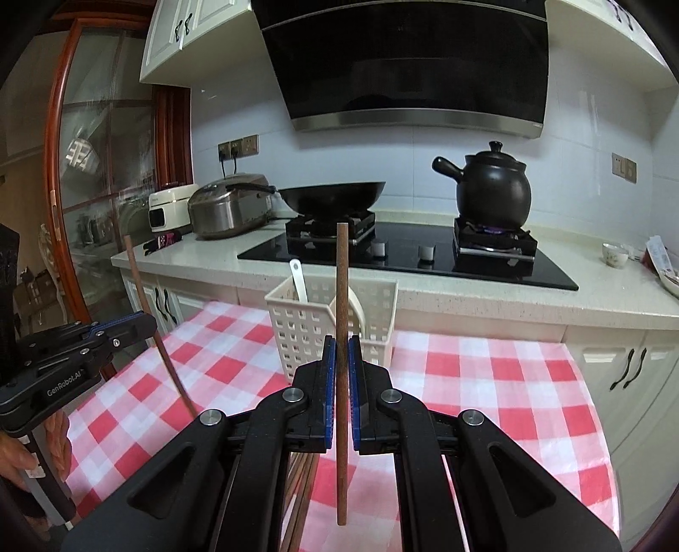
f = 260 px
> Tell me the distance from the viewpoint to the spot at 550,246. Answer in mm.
646 mm
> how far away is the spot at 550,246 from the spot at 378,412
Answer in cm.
89 cm
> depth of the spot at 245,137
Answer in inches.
40 in
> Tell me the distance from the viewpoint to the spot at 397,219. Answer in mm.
941 mm
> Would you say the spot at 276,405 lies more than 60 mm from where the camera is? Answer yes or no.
yes
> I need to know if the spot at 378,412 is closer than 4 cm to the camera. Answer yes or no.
no
